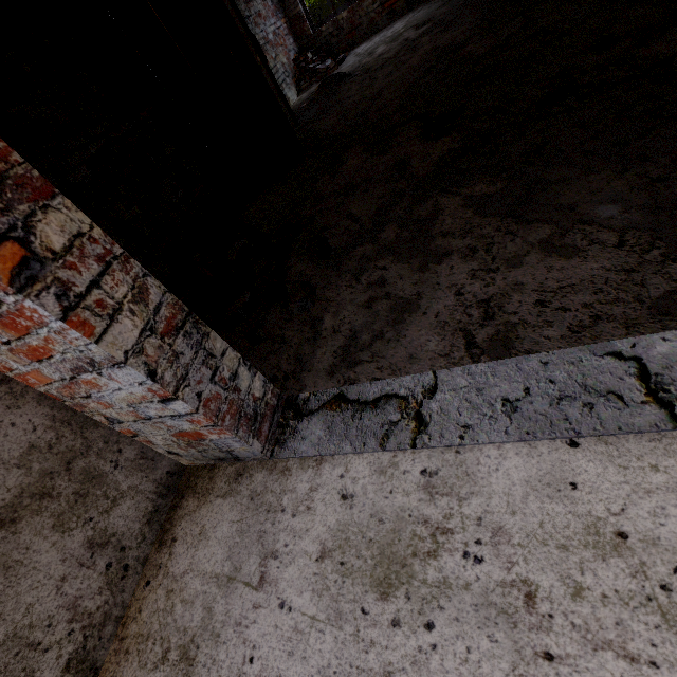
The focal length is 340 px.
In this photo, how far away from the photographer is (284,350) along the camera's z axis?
1.84 meters

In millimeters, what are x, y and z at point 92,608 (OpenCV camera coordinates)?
(-871, 958, 1199)

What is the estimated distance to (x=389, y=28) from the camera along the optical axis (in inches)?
299

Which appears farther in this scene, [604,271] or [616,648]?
[604,271]

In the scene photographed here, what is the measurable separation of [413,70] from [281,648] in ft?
18.2

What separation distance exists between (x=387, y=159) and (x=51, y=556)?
3136mm

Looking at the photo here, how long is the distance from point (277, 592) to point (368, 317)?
1143 millimetres

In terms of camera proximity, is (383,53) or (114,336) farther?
(383,53)

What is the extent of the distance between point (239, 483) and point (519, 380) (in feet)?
3.79

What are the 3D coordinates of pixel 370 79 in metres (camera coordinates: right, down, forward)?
(0.49, -3.91, 5.12)

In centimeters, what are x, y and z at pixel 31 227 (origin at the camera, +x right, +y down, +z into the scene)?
(-76, -27, 84)

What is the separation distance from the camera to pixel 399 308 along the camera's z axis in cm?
161

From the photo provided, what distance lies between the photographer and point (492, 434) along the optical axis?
105 centimetres

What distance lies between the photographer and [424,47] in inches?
189

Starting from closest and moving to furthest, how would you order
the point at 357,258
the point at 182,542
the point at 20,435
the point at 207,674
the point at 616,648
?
the point at 616,648 < the point at 207,674 < the point at 20,435 < the point at 182,542 < the point at 357,258

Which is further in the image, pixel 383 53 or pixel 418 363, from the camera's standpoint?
pixel 383 53

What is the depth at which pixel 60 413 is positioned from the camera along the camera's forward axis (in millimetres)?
1239

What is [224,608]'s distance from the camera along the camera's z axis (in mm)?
1114

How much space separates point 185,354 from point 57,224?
0.49 meters

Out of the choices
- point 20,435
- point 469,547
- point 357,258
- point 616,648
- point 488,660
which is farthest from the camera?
point 357,258

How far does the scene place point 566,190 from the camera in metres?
1.58

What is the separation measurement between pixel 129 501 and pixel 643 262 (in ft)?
7.00

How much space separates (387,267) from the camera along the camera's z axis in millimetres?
1870
